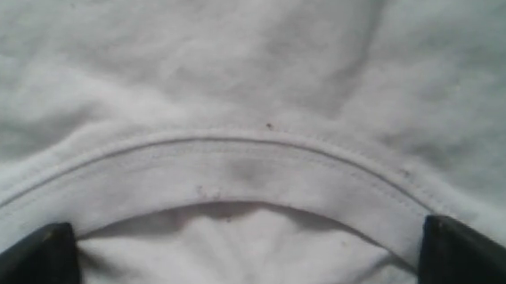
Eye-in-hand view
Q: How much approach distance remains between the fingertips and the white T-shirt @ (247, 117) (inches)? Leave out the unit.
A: 1
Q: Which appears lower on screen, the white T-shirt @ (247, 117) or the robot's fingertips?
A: the robot's fingertips
